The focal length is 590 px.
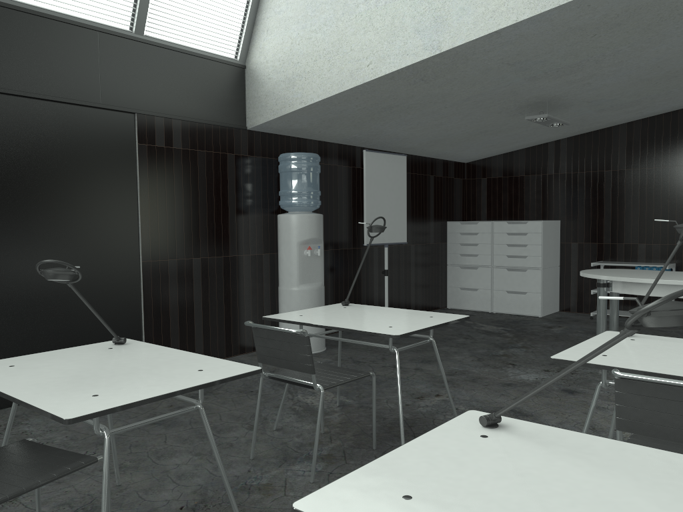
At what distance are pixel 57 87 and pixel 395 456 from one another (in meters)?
3.66

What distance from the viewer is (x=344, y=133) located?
5.79 m

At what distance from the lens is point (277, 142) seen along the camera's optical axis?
18.0 ft

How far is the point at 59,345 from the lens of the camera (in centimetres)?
400

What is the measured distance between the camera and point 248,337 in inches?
208

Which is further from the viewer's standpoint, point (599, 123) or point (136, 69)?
point (599, 123)

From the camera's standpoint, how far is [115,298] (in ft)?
14.1

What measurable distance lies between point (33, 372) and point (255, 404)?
1.92m

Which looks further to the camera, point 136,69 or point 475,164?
point 475,164

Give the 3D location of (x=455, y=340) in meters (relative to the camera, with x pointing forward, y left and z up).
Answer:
(5.79, -1.11, -0.83)

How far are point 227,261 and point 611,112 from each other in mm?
4371

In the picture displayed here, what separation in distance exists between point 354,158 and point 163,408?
3544mm

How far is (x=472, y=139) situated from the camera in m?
6.82

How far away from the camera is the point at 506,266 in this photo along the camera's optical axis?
7442mm

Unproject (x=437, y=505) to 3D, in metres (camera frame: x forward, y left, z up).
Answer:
(1.07, -0.17, -0.45)

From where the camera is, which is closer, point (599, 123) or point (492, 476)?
point (492, 476)

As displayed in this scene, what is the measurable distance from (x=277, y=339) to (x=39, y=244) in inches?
81.9

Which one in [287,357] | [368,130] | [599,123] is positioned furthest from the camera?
[599,123]

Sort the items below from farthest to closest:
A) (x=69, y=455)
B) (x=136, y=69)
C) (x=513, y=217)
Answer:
(x=513, y=217) > (x=136, y=69) > (x=69, y=455)

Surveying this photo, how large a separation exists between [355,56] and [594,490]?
3.85 meters

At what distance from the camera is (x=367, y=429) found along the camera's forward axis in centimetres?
334

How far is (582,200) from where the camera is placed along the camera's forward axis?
24.0ft

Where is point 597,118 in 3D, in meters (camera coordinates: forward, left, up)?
(6.54, -2.84, 1.52)
